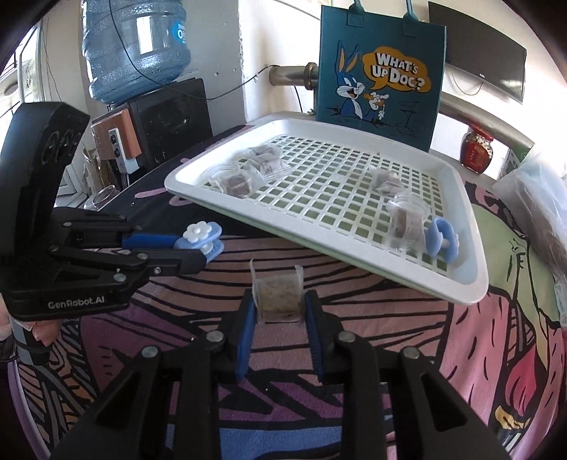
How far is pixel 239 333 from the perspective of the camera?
8.2cm

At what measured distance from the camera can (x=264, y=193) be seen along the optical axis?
0.718 feet

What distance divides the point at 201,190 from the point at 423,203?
0.707 feet

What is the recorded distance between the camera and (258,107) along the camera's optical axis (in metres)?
0.503

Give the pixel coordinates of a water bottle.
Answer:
[134, 46]

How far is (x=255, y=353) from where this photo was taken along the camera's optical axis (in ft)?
0.400

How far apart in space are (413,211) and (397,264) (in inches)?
3.41

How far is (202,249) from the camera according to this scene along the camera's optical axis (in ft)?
0.505

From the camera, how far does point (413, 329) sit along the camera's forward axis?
0.124 meters

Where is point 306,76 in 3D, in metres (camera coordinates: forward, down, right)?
(0.430, -0.408, 0.064)

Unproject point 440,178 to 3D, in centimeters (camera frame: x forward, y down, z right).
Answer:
(24.7, -8.9, 23.4)

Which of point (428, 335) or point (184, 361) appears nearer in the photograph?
point (184, 361)

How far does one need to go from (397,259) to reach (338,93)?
0.409 m

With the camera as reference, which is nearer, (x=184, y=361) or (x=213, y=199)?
(x=184, y=361)

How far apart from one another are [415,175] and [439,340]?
0.751 feet

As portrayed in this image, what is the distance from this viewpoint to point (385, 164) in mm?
273

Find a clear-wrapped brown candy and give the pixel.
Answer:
[278, 293]

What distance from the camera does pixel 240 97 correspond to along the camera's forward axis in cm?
44.7

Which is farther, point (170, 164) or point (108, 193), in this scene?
point (108, 193)
